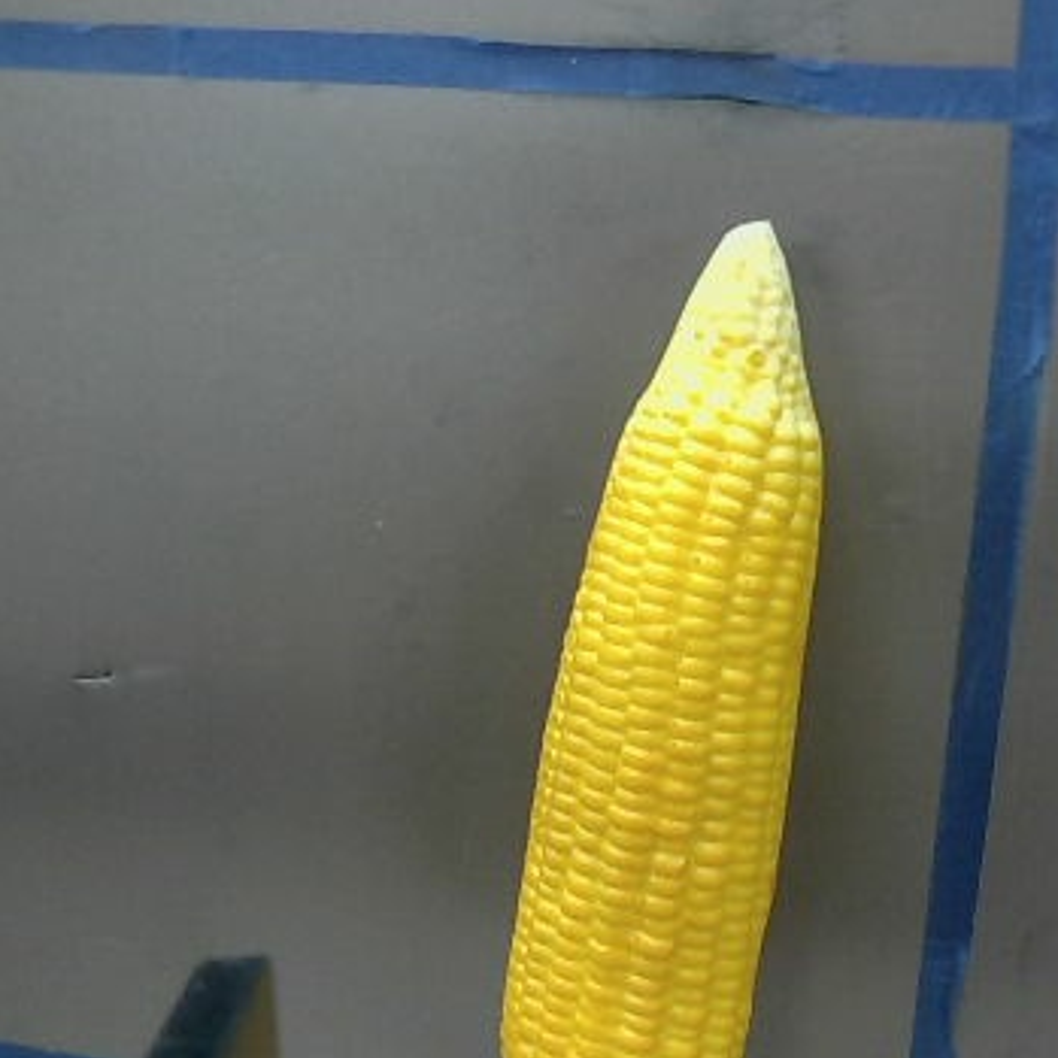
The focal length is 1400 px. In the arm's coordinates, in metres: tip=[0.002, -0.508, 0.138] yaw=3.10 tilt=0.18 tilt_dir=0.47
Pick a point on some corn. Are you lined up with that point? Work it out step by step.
Corn: at (674, 710)
Going straight down, the gripper lands at: (734, 702)
Error right in the image ~ -0.011 m
Error up in the image ~ 0.000 m
Image right, in the arm's axes = (cos(yaw), sin(yaw)) = (cos(3.10), sin(3.10)) = (-0.999, 0.042)
Image up, in the arm's axes = (-sin(yaw), cos(yaw)) = (-0.042, -0.999)
Move = error right * image right + error up * image up = -0.011 * (-0.999, 0.042) + 0.000 * (-0.042, -0.999) = (0.011, 0.000) m
New position = tip + move = (0.002, -0.508) + (0.011, 0.000) = (0.013, -0.508) m
Length of the move = sqrt(0.011**2 + 0.000**2) = 0.011 m
Lined up (within 0.02 m)? 0.011 < 0.02, so yes
